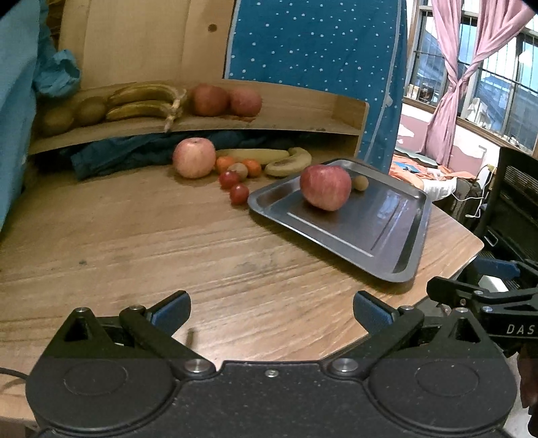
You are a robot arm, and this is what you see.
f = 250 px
Question: To push the small red tomato at (238, 192) away from the red apple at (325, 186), which side of the small red tomato at (238, 192) does my hand go on, right or left, from the camera's view?
Options: right | left
Answer: right

Question: Someone told to hand over the left one of the red apple and the small red tomato at (238, 192), as seen in this photo, gives the red apple. Was that wrong?
Options: no | yes
Answer: yes

